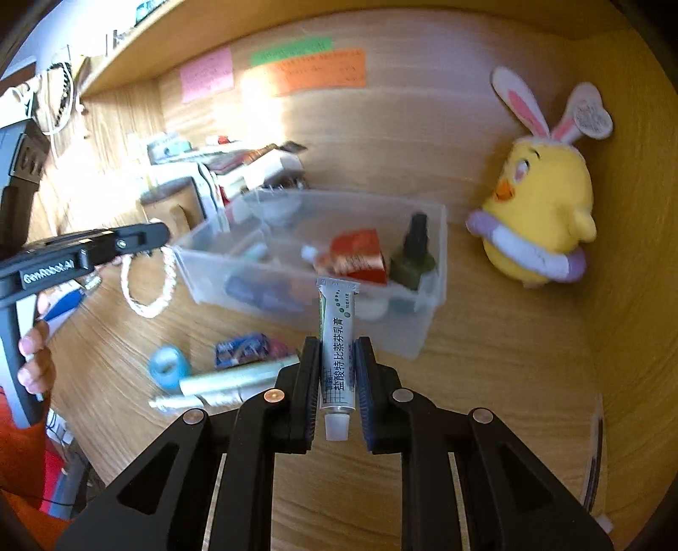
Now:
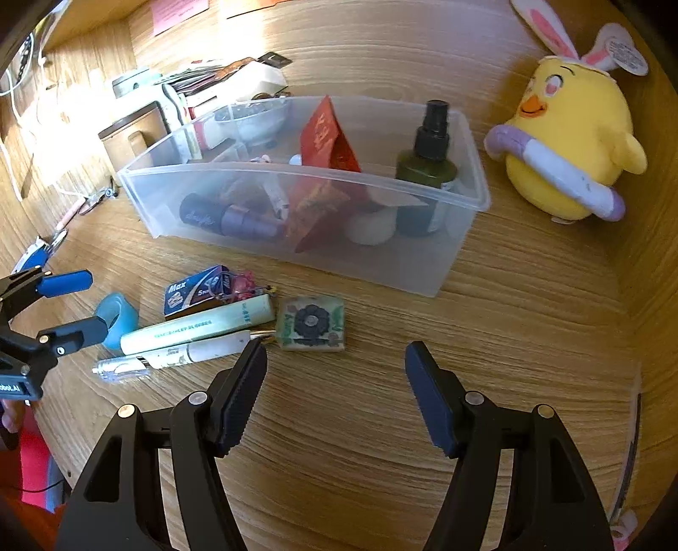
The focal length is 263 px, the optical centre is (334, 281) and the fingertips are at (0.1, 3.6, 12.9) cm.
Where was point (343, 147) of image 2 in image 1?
[352, 255]
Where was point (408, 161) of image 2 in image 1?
[398, 258]
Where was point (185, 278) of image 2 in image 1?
[229, 339]
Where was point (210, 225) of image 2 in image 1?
[248, 300]
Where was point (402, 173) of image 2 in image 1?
[393, 269]
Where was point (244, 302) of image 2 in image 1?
[281, 362]
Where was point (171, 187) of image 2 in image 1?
[218, 269]
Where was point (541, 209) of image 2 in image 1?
[513, 278]
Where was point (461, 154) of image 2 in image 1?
[437, 251]
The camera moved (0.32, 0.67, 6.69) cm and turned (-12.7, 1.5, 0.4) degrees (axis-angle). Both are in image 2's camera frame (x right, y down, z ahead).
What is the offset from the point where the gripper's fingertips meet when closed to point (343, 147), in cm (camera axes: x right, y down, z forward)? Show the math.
Match in image 1: (352, 255)
Lens distortion: too large to triangulate
Depth ≈ 15.4 cm
Right of the camera ≈ 0.6 cm
Down from the camera ≈ -8.7 cm
From the fingertips = (right, down, depth) − fingertips = (0.6, -8.7, 15.4) − (0.1, 3.6, 12.9) = (0.5, -12.3, 2.5) cm
Between the fingers? no
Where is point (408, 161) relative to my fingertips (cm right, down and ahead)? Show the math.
Match in image 1: (398, 258)
Lens distortion: too large to triangulate
Depth ≈ 15.1 cm
Right of the camera ≈ 4.7 cm
Down from the camera ≈ -7.7 cm
From the fingertips = (right, down, depth) − fingertips = (4.7, -7.7, 15.1) − (0.1, 3.6, 12.9) = (4.6, -11.3, 2.2) cm
Between the fingers? no
